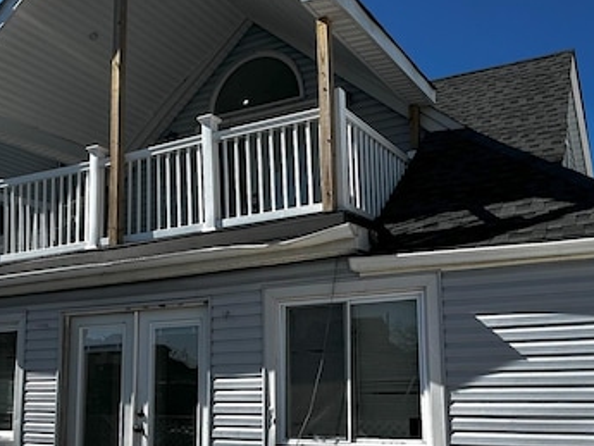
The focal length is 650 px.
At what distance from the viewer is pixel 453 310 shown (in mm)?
4971

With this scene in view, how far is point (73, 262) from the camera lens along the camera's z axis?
665cm

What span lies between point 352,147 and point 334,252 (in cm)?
99

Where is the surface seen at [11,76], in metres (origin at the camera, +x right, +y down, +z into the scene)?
(-3.39, -1.71, 7.86)

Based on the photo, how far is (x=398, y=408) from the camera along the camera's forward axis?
16.7ft

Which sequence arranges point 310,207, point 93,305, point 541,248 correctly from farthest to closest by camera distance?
point 93,305 → point 310,207 → point 541,248

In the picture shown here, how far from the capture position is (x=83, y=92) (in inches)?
339

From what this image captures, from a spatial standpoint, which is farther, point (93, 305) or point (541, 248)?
point (93, 305)

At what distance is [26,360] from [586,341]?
5766mm

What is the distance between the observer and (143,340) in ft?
21.3

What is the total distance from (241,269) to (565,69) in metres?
5.70

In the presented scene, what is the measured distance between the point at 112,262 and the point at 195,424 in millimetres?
1771

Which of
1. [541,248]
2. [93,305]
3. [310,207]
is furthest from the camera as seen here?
[93,305]

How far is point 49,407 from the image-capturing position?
271 inches

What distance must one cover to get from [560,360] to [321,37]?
322 cm

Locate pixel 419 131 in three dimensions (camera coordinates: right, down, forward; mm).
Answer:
(1352, -993, 7294)

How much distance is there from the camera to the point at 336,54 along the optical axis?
740 centimetres

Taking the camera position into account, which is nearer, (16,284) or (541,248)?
(541,248)

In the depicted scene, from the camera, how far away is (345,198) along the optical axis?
5468 millimetres

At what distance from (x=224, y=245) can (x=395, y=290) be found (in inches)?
63.4

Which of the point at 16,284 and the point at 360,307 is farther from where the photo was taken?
the point at 16,284

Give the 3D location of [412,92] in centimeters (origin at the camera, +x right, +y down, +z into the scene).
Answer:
(123, -138, 706)

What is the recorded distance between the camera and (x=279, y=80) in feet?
27.0
